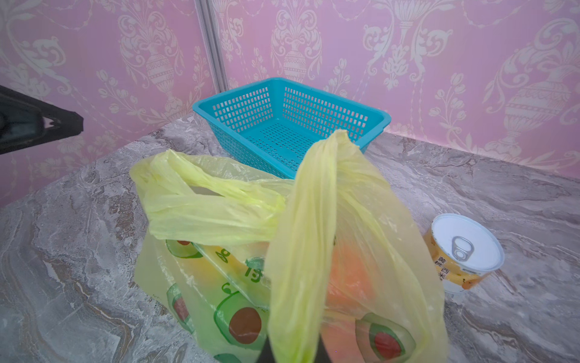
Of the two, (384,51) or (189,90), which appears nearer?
(384,51)

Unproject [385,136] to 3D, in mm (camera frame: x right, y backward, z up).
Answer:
(250, -542, 100)

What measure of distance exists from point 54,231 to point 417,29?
775 millimetres

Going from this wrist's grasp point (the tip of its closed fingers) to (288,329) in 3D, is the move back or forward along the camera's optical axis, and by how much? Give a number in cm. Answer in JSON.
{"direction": "back", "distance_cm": 2.7}

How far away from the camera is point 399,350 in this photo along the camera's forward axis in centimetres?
12.7

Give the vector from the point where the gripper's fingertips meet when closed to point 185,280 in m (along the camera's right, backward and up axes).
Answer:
(-0.096, -0.093, -0.039)

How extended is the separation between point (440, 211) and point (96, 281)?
21.38 inches

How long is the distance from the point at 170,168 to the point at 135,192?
0.970 ft

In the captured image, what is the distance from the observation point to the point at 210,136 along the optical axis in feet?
1.82

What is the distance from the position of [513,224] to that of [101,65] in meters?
0.91

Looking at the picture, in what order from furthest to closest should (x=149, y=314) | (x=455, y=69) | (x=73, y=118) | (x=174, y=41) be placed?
(x=174, y=41) > (x=455, y=69) > (x=149, y=314) > (x=73, y=118)

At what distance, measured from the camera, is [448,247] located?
9.63 inches

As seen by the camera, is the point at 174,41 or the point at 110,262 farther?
the point at 174,41

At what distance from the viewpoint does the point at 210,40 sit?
705 mm

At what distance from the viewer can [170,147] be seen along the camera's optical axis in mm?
518

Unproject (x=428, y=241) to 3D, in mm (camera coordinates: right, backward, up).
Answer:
(178, -264, -79)

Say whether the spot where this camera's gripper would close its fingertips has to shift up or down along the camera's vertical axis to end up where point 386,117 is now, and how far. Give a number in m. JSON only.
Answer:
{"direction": "up", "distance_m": 0.156}

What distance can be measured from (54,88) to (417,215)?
0.78 meters

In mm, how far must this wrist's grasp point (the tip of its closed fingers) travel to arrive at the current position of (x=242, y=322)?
100

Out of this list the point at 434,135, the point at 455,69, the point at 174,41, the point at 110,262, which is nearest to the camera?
the point at 110,262

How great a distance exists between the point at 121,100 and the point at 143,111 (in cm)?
5.9

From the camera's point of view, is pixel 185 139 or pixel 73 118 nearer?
pixel 73 118

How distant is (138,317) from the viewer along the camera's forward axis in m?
0.25

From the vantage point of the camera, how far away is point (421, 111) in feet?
1.69

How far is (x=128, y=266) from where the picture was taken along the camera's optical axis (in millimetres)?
295

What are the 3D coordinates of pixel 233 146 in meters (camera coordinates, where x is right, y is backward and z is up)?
(-0.116, -0.412, 0.056)

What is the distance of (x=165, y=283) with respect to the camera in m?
0.21
